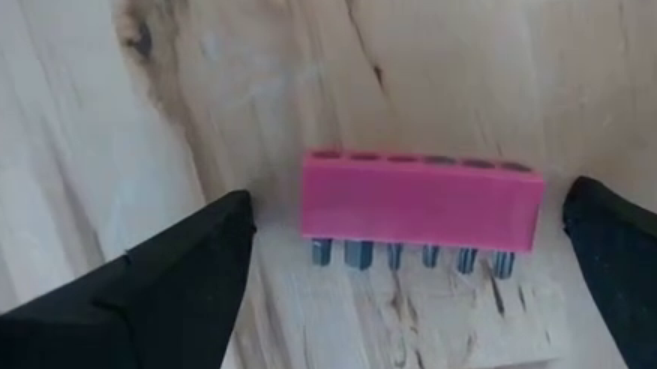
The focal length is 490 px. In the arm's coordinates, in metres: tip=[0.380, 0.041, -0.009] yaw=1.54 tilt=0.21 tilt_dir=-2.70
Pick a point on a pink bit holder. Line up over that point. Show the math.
Pink bit holder: pixel (420, 201)
Going straight down, the gripper lands at: (421, 222)
Gap right in the picture ≈ 0.000 m
Gap up in the picture ≈ 0.008 m
Picture right, in the arm's axes = (cos(yaw), sin(yaw)) = (cos(1.54), sin(1.54)) = (0.031, 1.000)
Picture up, in the arm's axes = (-sin(yaw), cos(yaw)) = (-1.000, 0.031)
Move = gap right × picture right + gap up × picture up = 0.000 × (0.031, 1.000) + 0.008 × (-1.000, 0.031) = (-0.008, 0.000) m
New position = tip + move = (0.380, 0.041) + (-0.008, 0.000) = (0.372, 0.041) m
Distance to move = √((-0.008)² + 0.000²) = 0.008 m
Lined up before moving (within 0.02 m)? 0.008 < 0.02, so yes
